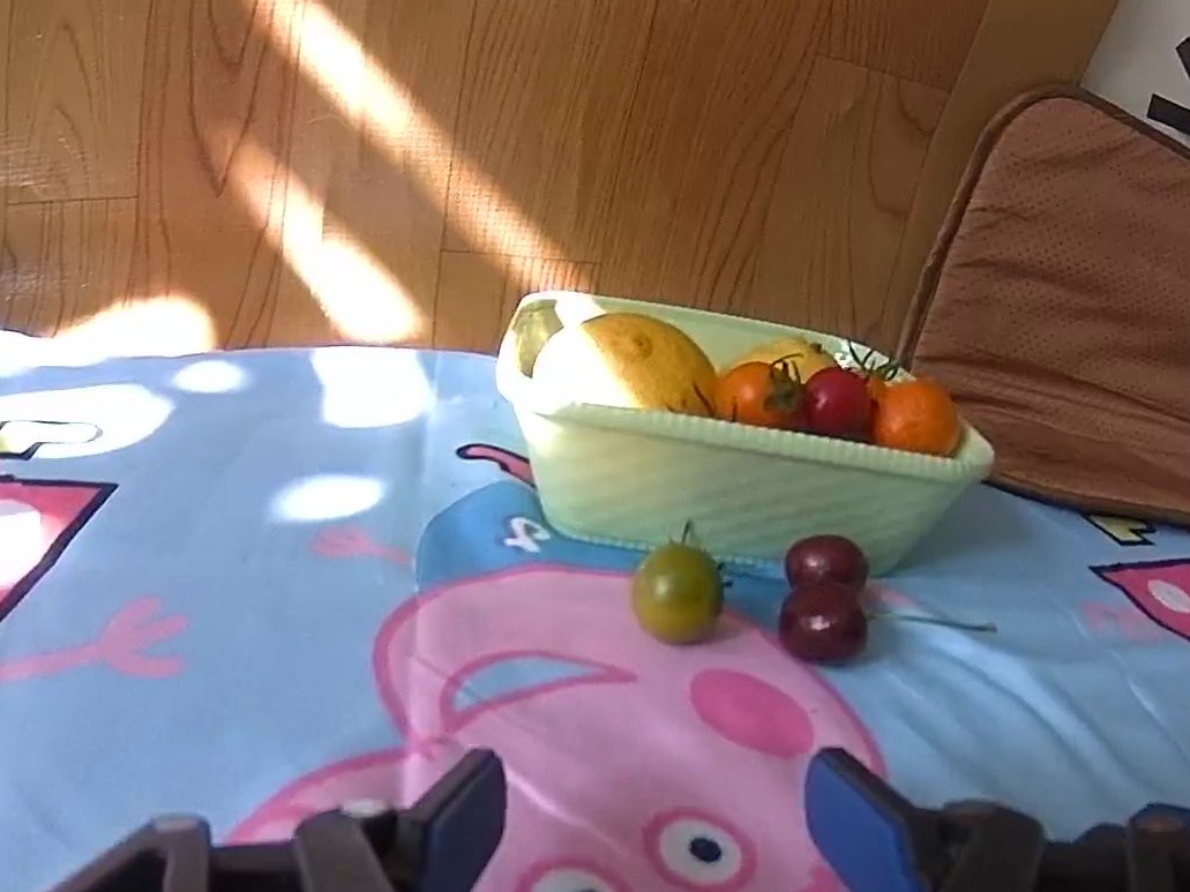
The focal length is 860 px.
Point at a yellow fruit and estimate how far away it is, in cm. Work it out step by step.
Pixel: (626, 359)
Edges: (532, 360), (712, 366)
Span in pixels = √((712 - 532)² + (366 - 360)²) = 180 px
Physical span ≈ 6.3 cm
Depth = focal length · physical span / span in pixels = 860 · 6.3 / 180 = 30.1 cm
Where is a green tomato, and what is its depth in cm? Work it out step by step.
Pixel: (676, 593)
Edges: (647, 551), (709, 634)
Span in pixels = √((709 - 647)² + (634 - 551)²) = 104 px
Physical span ≈ 2.9 cm
Depth = focal length · physical span / span in pixels = 860 · 2.9 / 104 = 24.0 cm
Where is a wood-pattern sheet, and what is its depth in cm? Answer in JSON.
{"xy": [417, 64], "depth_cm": 37.0}
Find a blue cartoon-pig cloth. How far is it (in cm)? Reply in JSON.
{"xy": [72, 698], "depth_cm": 17.5}
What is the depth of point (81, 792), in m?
0.153
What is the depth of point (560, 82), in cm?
39.0
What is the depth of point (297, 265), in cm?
42.1
